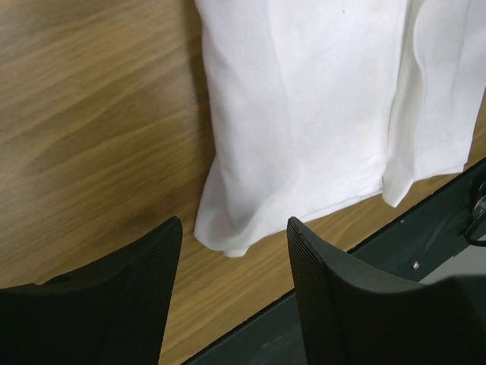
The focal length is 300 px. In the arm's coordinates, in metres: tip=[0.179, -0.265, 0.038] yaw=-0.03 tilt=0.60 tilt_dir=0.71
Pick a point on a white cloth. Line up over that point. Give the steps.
White cloth: at (304, 74)
Where the gripper would land: (225, 214)
Gap right in the picture ≈ 0.050 m
Gap up in the picture ≈ 0.066 m
Picture right, in the arm's axes = (cos(yaw), sin(yaw)) = (cos(-0.03), sin(-0.03)) = (1.000, -0.030)
Picture up, in the arm's axes = (-sin(yaw), cos(yaw)) = (0.030, 1.000)
Move = gap right × picture right + gap up × picture up = 0.050 × (1.000, -0.030) + 0.066 × (0.030, 1.000) = (0.052, 0.065) m
Target = tip + move = (0.179, -0.265) + (0.052, 0.065) = (0.231, -0.200) m
Distance to move = √(0.052² + 0.065²) = 0.083 m
Lined up already (within 0.02 m)? 0.083 ≥ 0.02, so no
